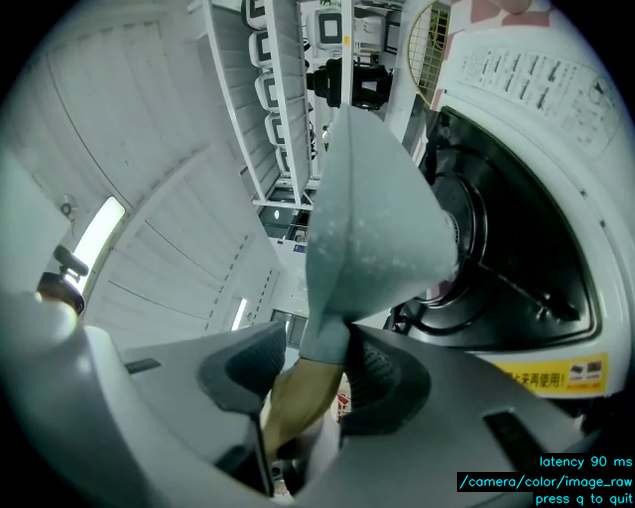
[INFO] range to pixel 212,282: 7 ft
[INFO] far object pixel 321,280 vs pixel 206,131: pixel 206,131
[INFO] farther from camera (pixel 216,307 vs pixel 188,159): pixel 216,307
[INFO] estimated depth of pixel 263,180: 5 ft
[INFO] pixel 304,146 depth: 4 ft
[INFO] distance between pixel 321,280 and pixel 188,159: 8 ft
